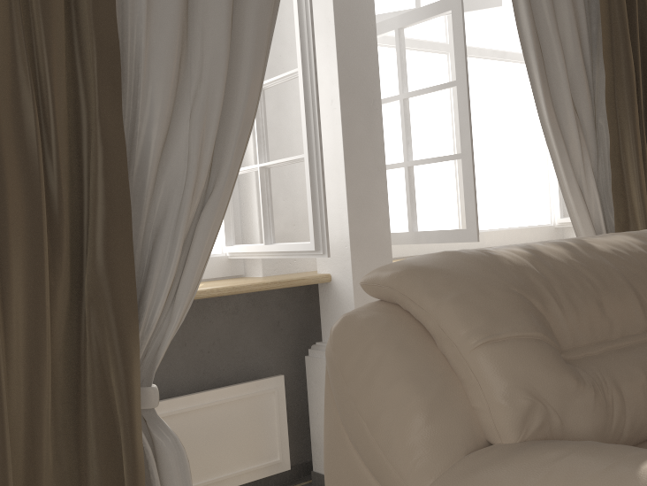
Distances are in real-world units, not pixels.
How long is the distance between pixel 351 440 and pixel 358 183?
1.32m

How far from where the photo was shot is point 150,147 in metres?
1.93

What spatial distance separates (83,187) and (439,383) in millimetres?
935

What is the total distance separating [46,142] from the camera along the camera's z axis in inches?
67.8

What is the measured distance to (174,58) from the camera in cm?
195

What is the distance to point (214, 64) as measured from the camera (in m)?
2.02

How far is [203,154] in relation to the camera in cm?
200

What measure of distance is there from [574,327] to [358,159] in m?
1.28

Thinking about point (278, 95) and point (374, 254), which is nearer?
point (374, 254)

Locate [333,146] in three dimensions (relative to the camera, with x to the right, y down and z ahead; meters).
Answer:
(0.04, -0.35, 2.81)

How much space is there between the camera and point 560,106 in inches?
118

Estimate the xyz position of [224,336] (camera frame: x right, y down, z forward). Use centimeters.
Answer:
(-36, 34, 287)

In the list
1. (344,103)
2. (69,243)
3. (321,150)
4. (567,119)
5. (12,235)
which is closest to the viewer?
(12,235)

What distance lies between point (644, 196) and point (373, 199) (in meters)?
1.09

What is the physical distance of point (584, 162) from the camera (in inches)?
120

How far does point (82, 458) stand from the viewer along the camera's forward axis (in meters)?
1.85

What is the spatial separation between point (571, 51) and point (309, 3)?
3.86 ft

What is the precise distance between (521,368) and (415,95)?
176 centimetres

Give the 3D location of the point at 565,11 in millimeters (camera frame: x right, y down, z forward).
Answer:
(935, -892, 3007)

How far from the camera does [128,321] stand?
180 centimetres

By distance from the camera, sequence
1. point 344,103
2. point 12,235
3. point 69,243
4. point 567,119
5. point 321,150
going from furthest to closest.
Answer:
point 567,119 > point 344,103 > point 321,150 > point 69,243 > point 12,235

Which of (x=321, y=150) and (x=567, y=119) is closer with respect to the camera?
(x=321, y=150)

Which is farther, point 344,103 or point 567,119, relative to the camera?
point 567,119
